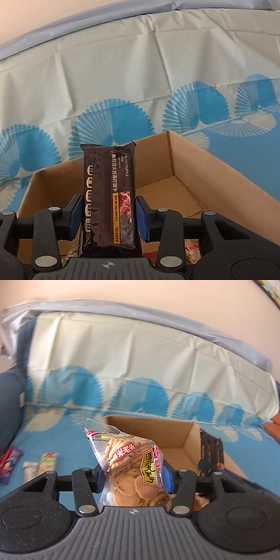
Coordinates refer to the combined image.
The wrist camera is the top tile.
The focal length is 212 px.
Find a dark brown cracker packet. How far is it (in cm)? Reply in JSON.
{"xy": [110, 201], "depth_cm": 12.7}
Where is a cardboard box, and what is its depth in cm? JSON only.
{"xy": [224, 176], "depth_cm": 23.7}
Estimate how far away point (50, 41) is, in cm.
60.0
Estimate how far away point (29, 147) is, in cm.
61.9
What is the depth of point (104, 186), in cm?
13.2
